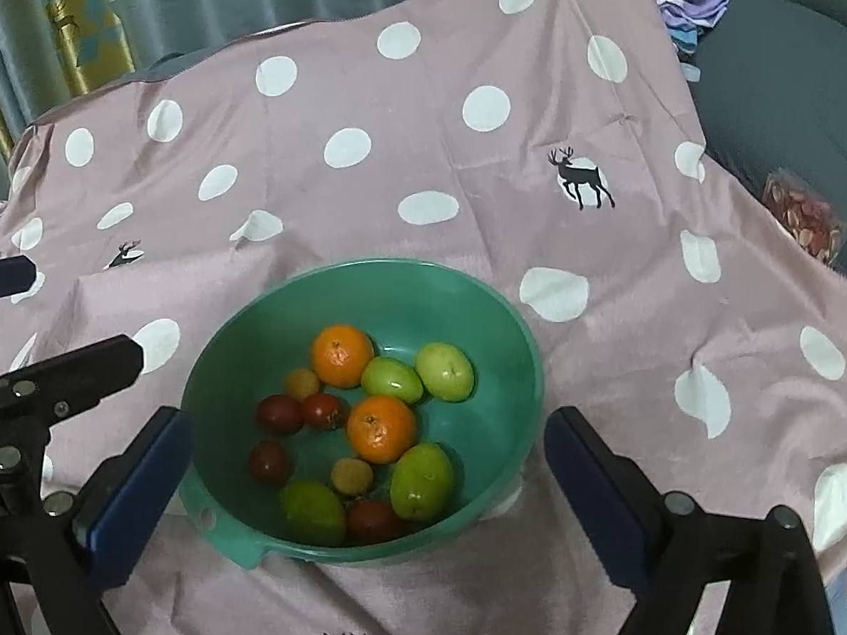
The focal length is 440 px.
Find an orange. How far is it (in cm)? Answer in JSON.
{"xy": [380, 425], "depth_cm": 24.7}
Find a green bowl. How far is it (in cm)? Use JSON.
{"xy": [408, 303], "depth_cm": 30.9}
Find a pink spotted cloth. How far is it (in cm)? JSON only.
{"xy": [725, 361], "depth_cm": 27.3}
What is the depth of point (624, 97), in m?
0.460
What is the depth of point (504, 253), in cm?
40.5
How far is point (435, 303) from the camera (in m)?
0.298
